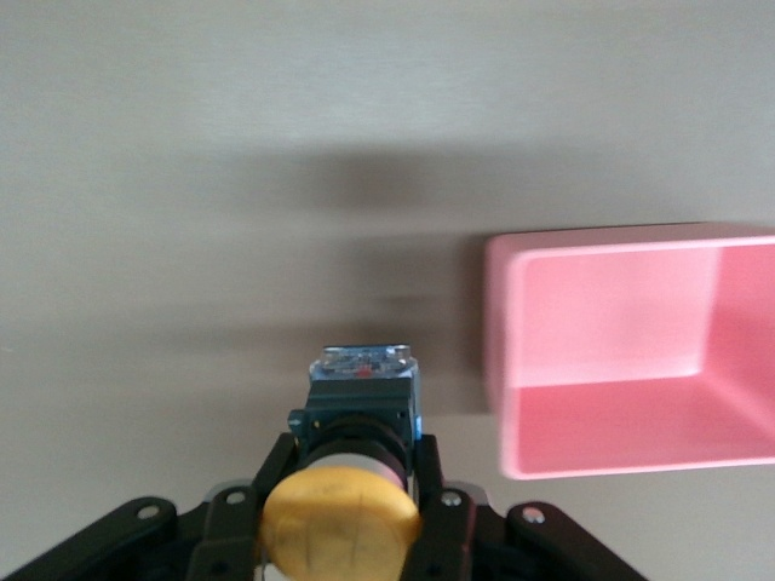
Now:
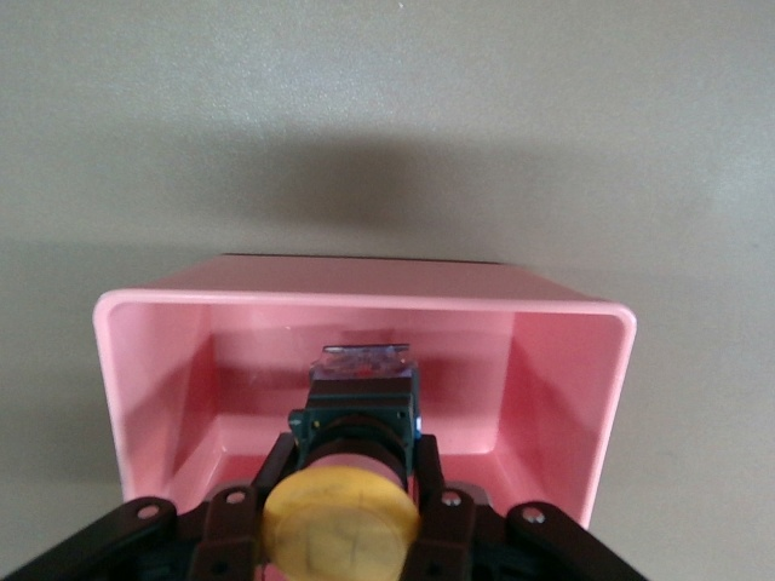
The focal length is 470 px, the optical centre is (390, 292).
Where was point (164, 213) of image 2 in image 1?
[457, 206]
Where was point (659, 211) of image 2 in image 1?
out of view
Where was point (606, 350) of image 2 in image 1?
out of view
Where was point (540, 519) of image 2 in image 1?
on the gripper
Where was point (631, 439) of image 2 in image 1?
out of view
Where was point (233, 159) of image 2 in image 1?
[508, 161]
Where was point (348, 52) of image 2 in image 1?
[593, 74]
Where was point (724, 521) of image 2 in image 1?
out of view
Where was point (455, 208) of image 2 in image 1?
[670, 181]
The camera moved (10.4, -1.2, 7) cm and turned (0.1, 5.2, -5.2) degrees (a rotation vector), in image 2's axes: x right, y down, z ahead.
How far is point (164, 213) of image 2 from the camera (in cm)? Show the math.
Match in image 1: (457, 206)
Lens distortion: small
Corrected for the turn = (457, 206) rotated by (-0.1, -5.2, 5.2) degrees = (421, 212)
Parallax in x = 421 - 164 = 257 px
Pixels from centre = 421 - 390 = 31 px
Depth = (focal length * move right - pixels from centre * move ahead) / parallax = (470 * 10.4 - 31 * 7) / 257 = (4888 - 217) / 257 = 4671 / 257 = 18.2 cm
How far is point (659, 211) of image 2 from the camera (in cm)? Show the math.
Match in image 1: out of view, so can't triangulate
Depth by eye ≈ 19.9 cm
